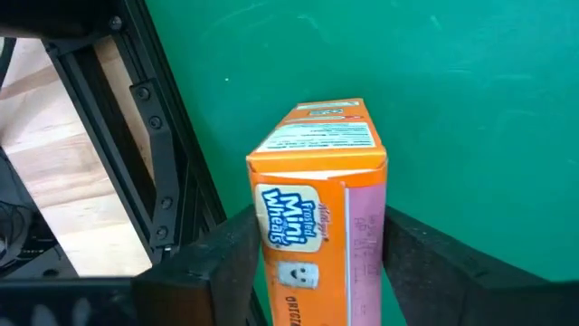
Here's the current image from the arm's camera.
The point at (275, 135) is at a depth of 10.2cm.
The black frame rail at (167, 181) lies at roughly 18.0cm from the camera.
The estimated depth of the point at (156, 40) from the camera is 19.0cm.
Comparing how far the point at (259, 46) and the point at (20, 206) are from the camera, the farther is the point at (20, 206).
